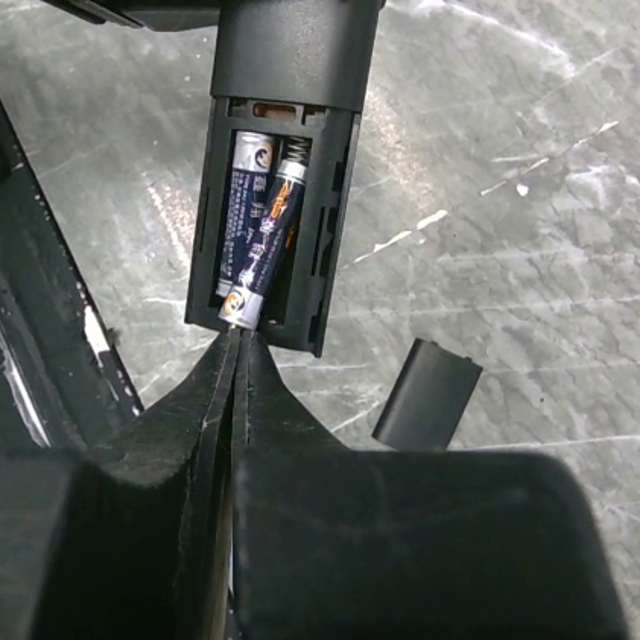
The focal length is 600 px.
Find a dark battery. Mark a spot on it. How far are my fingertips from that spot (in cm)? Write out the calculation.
Where the fingertips would meet: pixel (240, 346), depth ≈ 14.9 cm
Dark battery: pixel (256, 149), depth ≈ 14.7 cm
Ahead = object depth - fingertip depth = 14.7 - 14.9 = -0.2 cm
Right of the fingertips ≈ 0.4 cm
Down from the fingertips ≈ -4.8 cm
Straight-line distance = sqrt(ahead^2 + right^2 + down^2) = sqrt((-0.2)^2 + 0.4^2 + (-4.8)^2) = 4.8 cm
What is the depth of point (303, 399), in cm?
34.8
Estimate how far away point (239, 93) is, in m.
0.145
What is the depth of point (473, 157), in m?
0.337
